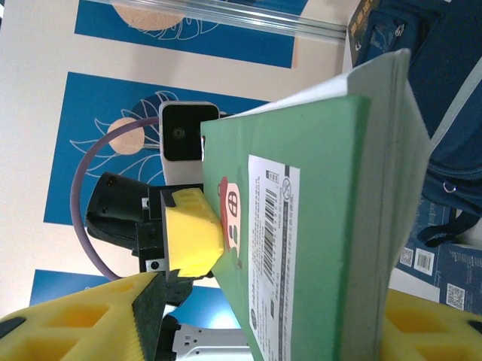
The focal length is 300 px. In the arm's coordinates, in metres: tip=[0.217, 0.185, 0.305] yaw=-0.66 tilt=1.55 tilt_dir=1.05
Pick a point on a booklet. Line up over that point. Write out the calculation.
Booklet: at (316, 249)
Spot straight below the gripper: (250, 287)
Gap right in the picture: about 0.041 m
Gap up in the picture: about -0.020 m, after correcting for the viewing angle (in raw pixels, the point is above the landing spot)
Picture right, in the arm's axes = (cos(yaw), sin(yaw)) = (cos(-0.66), sin(-0.66)) = (0.790, -0.613)
Picture up, in the arm's axes = (-sin(yaw), cos(yaw)) = (0.613, 0.790)
Move = gap right * picture right + gap up * picture up = 0.041 * (0.790, -0.613) + (-0.020) * (0.613, 0.790) = (0.020, -0.041) m
New position = tip + move = (0.217, 0.185) + (0.020, -0.041) = (0.237, 0.144) m
Distance to move = sqrt(0.020^2 + (-0.041)^2) = 0.046 m
Lined up before the move (within 0.02 m)? 0.046 >= 0.02, so no
